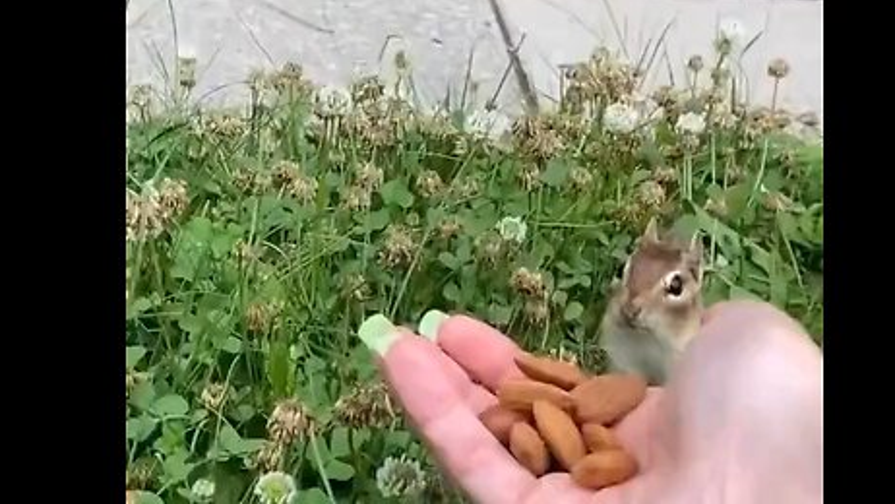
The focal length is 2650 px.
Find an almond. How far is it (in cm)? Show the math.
Pixel: (607, 398)
Endpoints: (574, 409), (646, 386)
Span in pixels = √((646 - 574)² + (409 - 386)²) = 76 px
Physical span ≈ 2.4 cm
Depth = focal length × physical span / span in pixels = 2650 × 2.4 / 76 = 83.7 cm
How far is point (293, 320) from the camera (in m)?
0.865
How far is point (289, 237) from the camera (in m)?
0.870
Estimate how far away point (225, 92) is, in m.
0.878
